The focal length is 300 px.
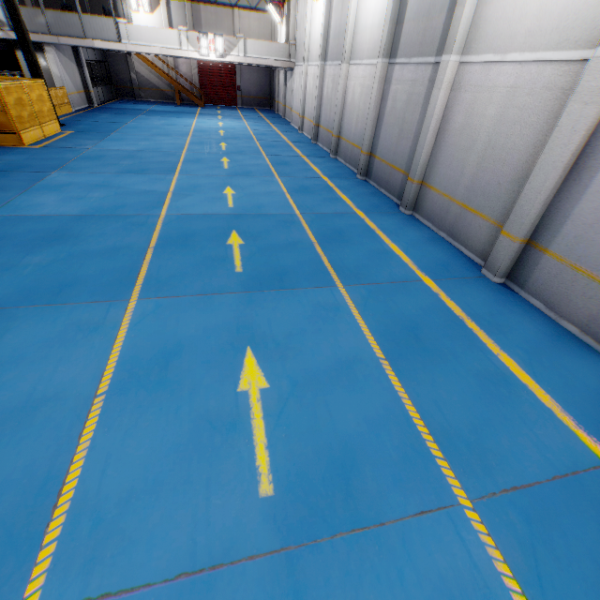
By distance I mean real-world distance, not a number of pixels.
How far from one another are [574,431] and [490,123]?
21.4 feet

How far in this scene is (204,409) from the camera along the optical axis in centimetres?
374

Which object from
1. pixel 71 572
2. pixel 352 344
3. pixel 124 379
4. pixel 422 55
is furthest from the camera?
pixel 422 55

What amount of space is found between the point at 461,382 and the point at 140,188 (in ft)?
34.9

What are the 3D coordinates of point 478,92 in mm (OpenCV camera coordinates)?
(4246, -4937, 7133)

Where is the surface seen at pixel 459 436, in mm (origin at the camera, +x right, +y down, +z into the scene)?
(1981, 1691, 3719)

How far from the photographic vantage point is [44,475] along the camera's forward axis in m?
3.02

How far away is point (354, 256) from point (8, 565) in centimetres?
692

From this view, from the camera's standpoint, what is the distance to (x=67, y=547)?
2.59 meters

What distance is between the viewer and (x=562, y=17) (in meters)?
5.33

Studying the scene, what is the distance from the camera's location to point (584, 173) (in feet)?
17.0

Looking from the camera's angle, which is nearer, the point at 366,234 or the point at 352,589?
the point at 352,589

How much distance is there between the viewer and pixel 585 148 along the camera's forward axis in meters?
5.13

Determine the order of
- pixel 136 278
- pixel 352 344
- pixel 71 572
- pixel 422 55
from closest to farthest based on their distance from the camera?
pixel 71 572 → pixel 352 344 → pixel 136 278 → pixel 422 55

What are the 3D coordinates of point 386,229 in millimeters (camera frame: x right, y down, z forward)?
(2552, -2083, 8828)

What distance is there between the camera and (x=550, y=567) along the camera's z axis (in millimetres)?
2746

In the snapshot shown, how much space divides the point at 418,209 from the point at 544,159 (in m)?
4.15

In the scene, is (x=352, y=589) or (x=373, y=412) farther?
(x=373, y=412)

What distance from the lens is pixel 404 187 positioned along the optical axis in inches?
406

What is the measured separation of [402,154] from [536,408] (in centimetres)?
893

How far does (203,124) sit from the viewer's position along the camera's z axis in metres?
22.0

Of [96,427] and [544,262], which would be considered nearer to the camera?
[96,427]

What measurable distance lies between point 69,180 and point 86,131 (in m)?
9.33
